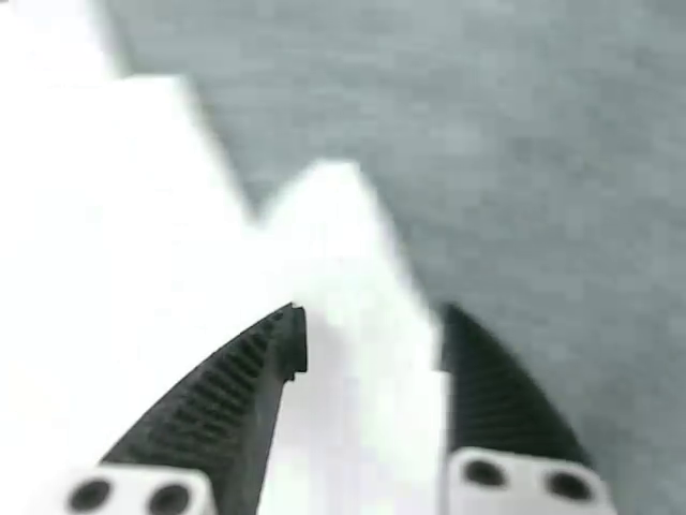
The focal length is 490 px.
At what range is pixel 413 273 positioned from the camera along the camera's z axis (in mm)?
154

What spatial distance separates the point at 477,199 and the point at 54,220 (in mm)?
131

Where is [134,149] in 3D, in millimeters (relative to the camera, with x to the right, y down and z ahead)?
(-61, -31, 148)

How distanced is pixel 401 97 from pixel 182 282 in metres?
0.089

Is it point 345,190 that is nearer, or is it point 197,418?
point 197,418

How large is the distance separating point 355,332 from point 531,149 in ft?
0.258

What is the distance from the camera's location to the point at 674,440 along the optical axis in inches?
6.34

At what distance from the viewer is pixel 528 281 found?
15.5cm

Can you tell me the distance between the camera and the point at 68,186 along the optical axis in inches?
5.87

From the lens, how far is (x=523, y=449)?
3.21 inches

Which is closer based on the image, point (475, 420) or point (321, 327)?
point (475, 420)

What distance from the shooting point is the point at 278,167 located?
0.492 feet

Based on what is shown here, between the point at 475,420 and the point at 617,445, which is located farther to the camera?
the point at 617,445

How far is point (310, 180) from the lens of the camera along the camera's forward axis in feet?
0.493

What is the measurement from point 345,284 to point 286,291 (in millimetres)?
19

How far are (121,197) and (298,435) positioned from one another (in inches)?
3.66

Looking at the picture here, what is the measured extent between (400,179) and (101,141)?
9.2 cm

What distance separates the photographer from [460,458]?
0.255ft

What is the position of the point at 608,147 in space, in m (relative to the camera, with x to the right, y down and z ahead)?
(0.084, -0.032, 0.152)

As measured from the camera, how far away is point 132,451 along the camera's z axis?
0.273 ft

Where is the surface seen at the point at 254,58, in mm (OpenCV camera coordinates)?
(-25, -58, 147)
